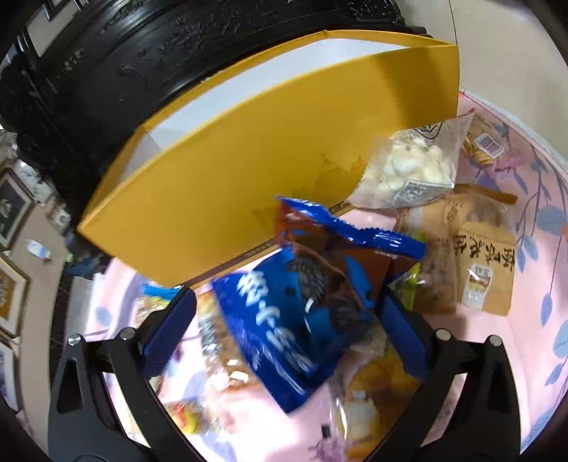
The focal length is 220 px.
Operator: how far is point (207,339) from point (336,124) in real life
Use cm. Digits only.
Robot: 16
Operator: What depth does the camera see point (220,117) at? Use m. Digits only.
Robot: 0.10
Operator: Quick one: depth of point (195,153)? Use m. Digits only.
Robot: 0.10
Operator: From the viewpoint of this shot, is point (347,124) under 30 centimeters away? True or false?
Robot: true
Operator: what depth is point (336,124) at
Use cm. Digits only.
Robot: 12
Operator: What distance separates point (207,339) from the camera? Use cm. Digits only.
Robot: 13
